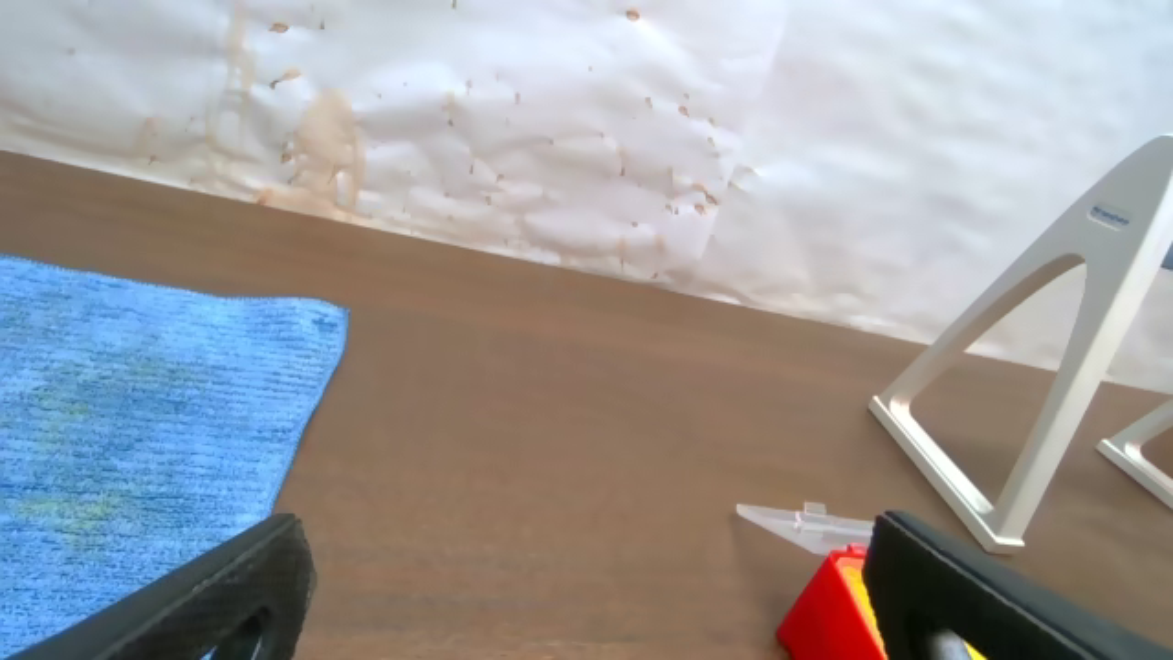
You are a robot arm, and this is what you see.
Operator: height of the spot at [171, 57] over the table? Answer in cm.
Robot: 11.0 centimetres.
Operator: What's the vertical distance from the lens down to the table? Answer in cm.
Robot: 24.7 centimetres.
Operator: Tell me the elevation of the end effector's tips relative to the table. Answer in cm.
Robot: 17.2 centimetres.
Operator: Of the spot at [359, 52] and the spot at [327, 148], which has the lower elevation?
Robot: The spot at [327, 148].
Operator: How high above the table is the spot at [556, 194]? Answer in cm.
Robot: 7.2 centimetres.
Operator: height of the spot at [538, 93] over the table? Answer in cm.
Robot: 16.0 centimetres.
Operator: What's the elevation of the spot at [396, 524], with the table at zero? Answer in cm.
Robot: 0.0 centimetres.
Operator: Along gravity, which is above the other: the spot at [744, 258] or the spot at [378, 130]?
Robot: The spot at [378, 130].
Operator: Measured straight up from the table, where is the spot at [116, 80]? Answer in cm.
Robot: 8.0 centimetres.
